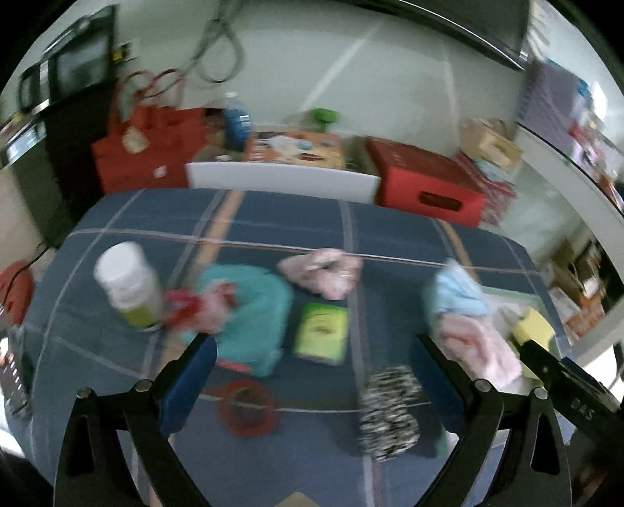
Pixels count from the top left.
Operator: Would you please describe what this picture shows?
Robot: A robot's or hand-held gripper's dark jaws reach over a table with a blue checked covering, where assorted small items and cloths are spread out, with bags and boxes along the wall behind.
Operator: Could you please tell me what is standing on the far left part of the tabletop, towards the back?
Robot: It is a white bottle with a white cap.
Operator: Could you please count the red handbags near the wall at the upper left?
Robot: There is one red handbag there.
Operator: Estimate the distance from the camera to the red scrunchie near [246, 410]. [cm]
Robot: 19.9 centimetres
